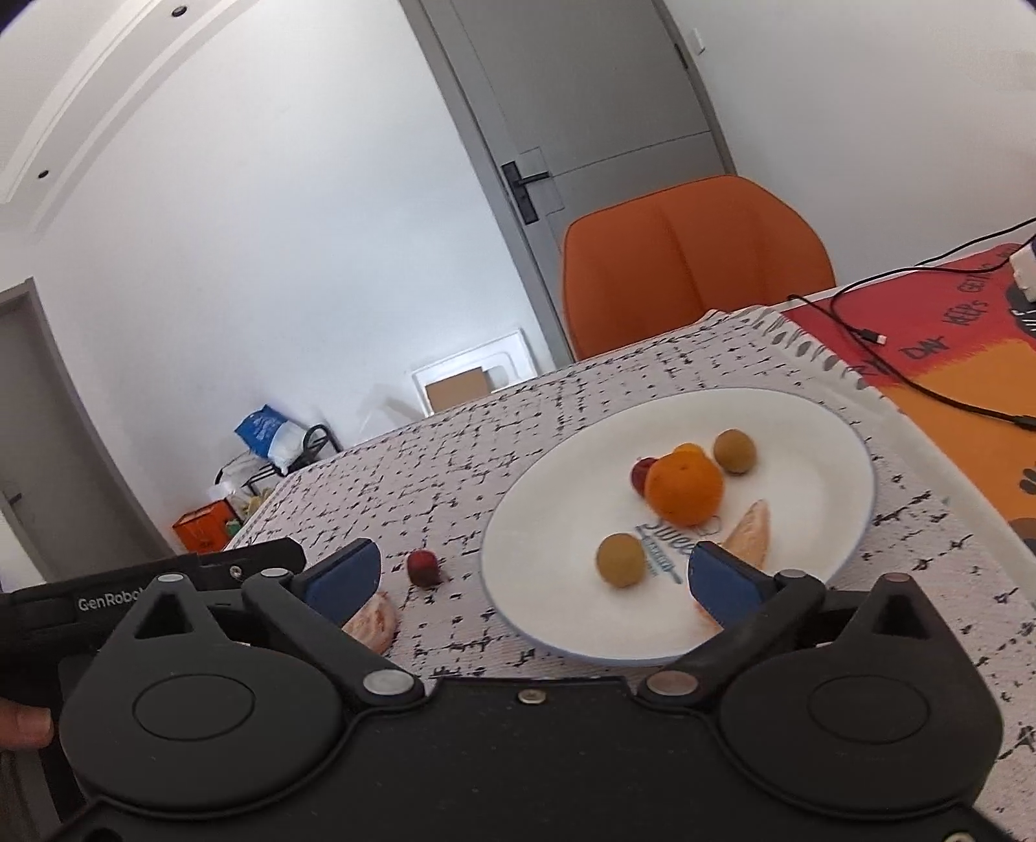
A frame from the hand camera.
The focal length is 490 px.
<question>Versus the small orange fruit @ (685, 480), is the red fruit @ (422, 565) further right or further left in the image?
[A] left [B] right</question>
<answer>[A] left</answer>
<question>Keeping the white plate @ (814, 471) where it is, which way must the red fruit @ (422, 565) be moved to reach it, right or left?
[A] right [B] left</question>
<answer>[A] right</answer>
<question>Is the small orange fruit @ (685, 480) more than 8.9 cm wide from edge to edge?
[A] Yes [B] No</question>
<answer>[B] No</answer>
